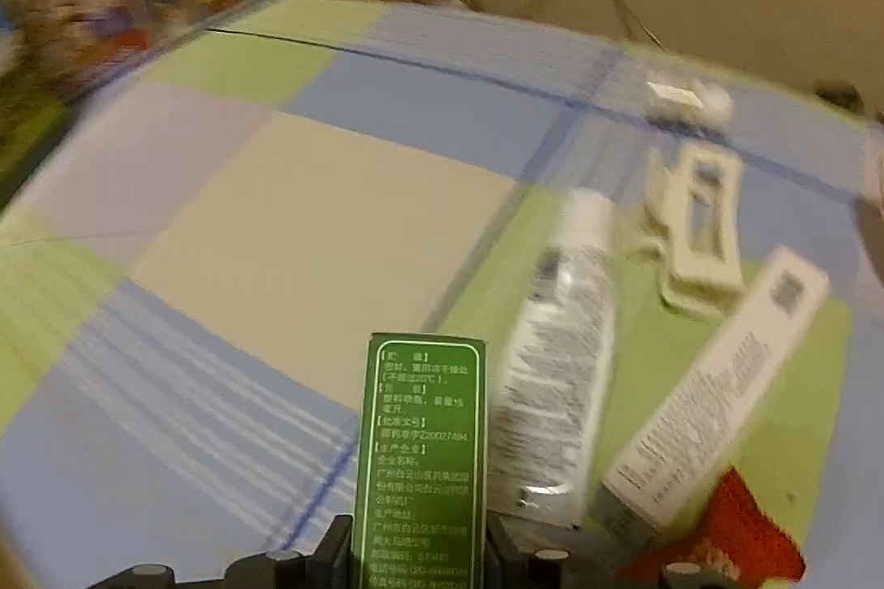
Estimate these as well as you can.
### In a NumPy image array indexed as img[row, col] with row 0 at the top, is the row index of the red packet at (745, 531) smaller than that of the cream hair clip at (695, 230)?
no

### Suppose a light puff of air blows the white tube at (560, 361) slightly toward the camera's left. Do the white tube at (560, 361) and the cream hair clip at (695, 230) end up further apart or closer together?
further apart

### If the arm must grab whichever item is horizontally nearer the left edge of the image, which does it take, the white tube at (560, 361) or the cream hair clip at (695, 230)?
the white tube

